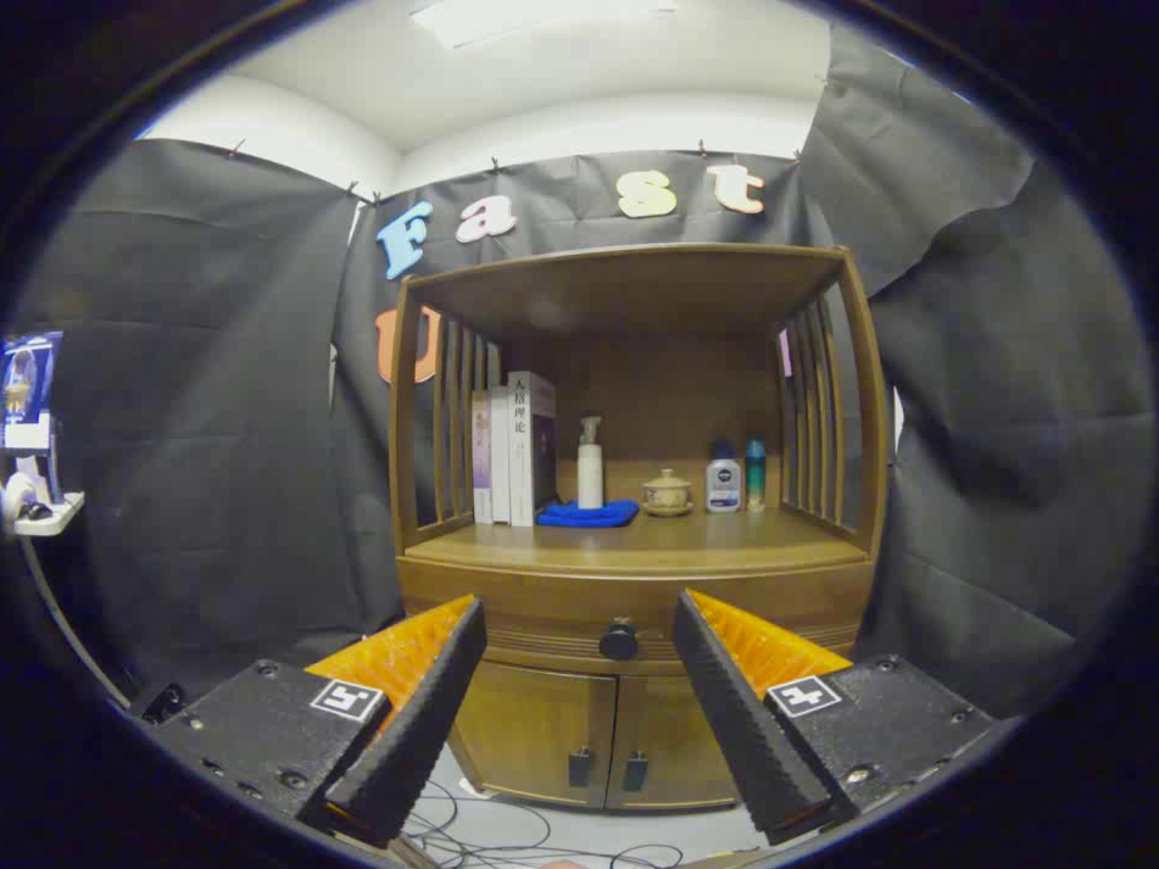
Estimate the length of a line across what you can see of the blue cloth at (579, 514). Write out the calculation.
True span ≈ 15.3 cm
Edges: (537, 516), (636, 513)
Span in pixels = sqrt((636 - 537)^2 + (516 - 513)^2) = 99 px
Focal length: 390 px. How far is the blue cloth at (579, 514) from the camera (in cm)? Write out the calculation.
Distance from the camera = focal length * true span / span in pixels = 390 * 15.3 / 99 = 60.3 cm
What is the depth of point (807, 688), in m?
0.063
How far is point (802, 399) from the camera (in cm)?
54.4
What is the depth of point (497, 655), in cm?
37.8
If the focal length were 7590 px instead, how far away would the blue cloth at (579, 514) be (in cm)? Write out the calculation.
Distance from the camera = focal length * true span / span in pixels = 7590 * 15.3 / 99 = 1173.0 cm
